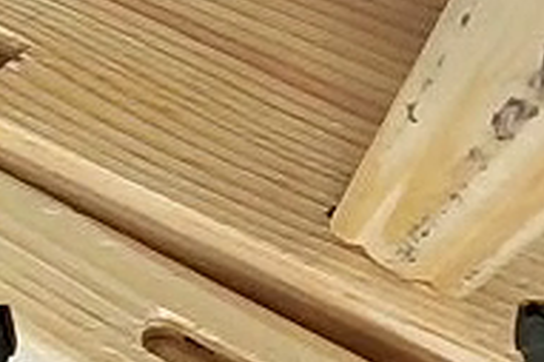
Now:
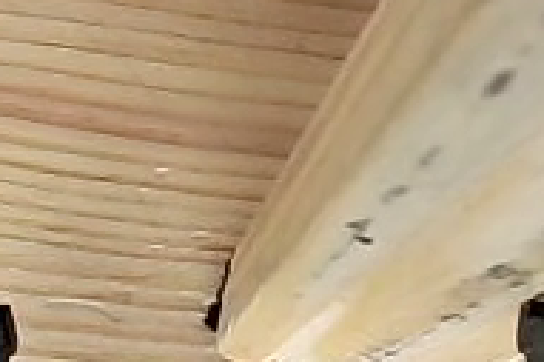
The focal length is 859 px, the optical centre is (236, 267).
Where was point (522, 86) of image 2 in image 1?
moved
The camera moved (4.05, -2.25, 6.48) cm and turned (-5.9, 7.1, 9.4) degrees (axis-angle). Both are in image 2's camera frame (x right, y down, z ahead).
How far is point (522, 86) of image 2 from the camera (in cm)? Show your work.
Same point in image 1: it moved, so can't triangulate
Estimated depth ≈ 6.7 cm
